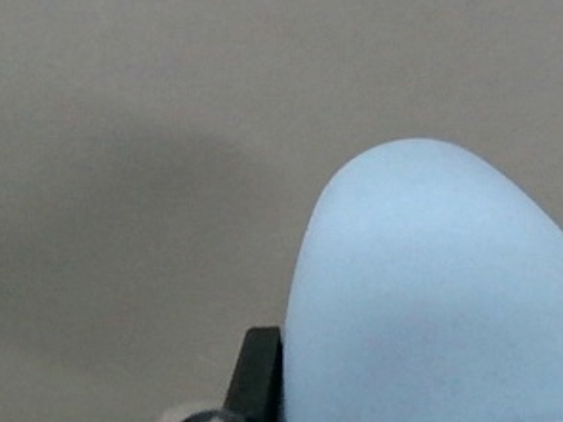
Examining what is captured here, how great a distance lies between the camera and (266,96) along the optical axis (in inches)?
12.96

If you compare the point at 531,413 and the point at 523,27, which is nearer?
the point at 531,413

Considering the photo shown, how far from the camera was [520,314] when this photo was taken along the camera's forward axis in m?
0.122

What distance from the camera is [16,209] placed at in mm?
346

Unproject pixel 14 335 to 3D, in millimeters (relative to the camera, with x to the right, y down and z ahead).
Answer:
(-122, 56, 359)

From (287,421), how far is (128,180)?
0.739 ft

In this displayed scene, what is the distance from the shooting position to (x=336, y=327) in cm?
13.7

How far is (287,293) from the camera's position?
1.143 feet

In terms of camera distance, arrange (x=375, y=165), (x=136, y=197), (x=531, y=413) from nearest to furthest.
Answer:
1. (x=531, y=413)
2. (x=375, y=165)
3. (x=136, y=197)

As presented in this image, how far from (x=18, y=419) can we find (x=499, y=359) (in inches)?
12.10

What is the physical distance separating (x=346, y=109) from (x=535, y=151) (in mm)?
88

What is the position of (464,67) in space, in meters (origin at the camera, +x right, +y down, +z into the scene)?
(0.082, -0.064, 0.322)

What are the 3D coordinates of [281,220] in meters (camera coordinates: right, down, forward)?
(0.001, 0.004, 0.341)

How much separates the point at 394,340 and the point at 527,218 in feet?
0.186

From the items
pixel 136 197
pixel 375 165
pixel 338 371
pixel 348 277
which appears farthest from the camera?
pixel 136 197

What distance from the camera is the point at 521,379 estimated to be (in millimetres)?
108

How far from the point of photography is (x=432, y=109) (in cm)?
32.6

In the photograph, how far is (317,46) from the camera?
1.060 feet

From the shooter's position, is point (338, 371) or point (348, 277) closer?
point (338, 371)

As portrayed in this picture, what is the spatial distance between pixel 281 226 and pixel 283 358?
185 millimetres

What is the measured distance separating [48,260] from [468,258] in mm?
254

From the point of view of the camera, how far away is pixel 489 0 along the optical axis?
315mm

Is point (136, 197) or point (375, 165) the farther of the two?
point (136, 197)
